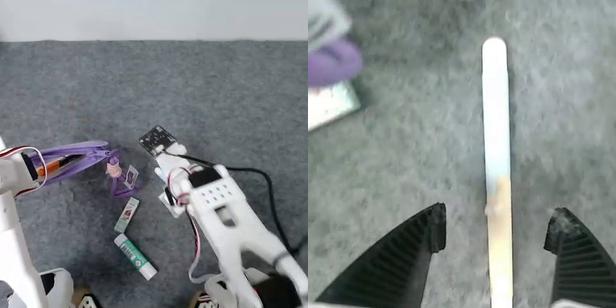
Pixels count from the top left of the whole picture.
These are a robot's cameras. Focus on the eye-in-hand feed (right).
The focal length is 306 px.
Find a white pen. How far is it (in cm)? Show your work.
Location: (495, 136)
Edge pixels: (486, 181), (510, 180)
Apparent size = √((510 - 486)² + (181 - 180)²) = 24 px
Actual size ≈ 1.2 cm
Distance = focal length · actual size / apparent size = 306 · 1.2 / 24 = 15.3 cm
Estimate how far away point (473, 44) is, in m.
0.147
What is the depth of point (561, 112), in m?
0.155
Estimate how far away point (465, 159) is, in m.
0.155
